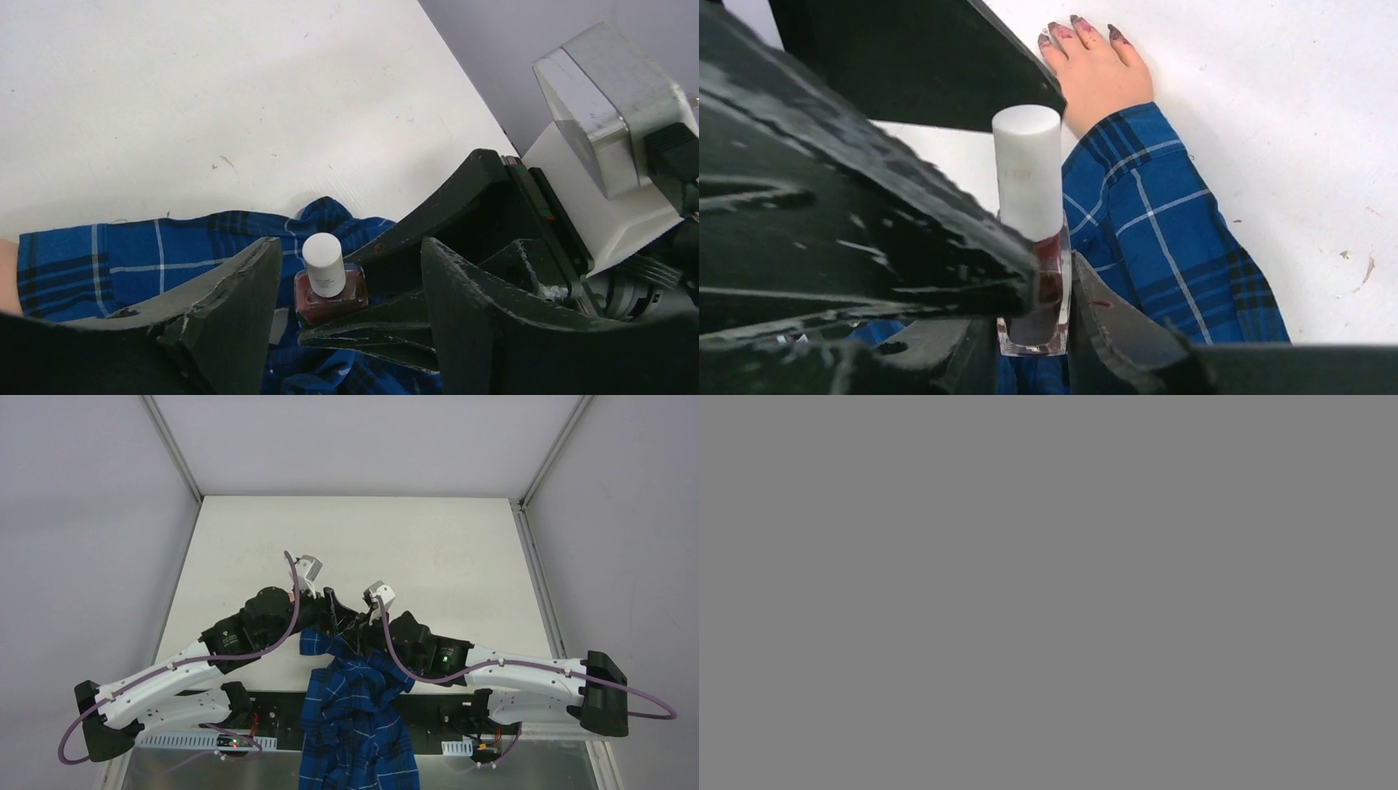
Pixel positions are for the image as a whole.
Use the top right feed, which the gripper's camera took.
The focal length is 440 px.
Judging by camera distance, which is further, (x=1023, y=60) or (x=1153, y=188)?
(x=1153, y=188)

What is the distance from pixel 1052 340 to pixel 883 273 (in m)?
0.066

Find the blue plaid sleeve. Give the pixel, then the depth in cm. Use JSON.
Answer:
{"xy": [1154, 226], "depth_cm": 28.5}

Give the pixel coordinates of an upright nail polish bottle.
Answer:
(1045, 286)

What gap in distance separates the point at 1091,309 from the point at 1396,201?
299mm

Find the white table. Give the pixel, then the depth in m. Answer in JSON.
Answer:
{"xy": [1316, 86], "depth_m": 0.342}

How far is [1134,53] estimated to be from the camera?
385mm

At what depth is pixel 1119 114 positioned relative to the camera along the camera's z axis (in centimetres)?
33.0

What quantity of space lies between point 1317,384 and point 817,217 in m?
0.056

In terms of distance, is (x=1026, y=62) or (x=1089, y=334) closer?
(x=1089, y=334)

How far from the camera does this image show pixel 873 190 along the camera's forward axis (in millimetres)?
53

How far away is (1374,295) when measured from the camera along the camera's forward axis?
275 millimetres

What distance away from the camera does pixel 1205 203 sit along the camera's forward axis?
0.285 meters

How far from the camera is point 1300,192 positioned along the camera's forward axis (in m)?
0.314

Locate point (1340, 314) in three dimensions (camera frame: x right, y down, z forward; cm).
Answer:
(18.5, 7.4, 27.6)

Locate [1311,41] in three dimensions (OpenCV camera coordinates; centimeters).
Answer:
(21.4, -12.7, 35.9)

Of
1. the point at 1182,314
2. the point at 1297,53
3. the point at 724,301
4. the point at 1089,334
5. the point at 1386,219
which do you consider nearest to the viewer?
the point at 724,301

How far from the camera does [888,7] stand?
0.343 ft

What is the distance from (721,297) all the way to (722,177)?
23 mm

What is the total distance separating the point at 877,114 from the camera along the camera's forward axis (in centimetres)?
12.2
